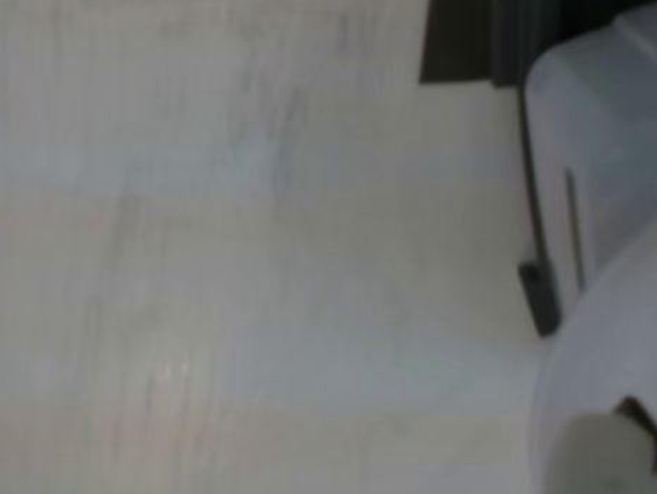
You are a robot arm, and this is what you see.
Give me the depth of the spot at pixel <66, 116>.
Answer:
The spot at pixel <66, 116> sits about 18.0 centimetres away.
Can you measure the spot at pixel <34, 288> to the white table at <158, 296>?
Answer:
Estimated: 2.6 centimetres.
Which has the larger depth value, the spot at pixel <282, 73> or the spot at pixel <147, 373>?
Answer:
The spot at pixel <147, 373> is the farther one.
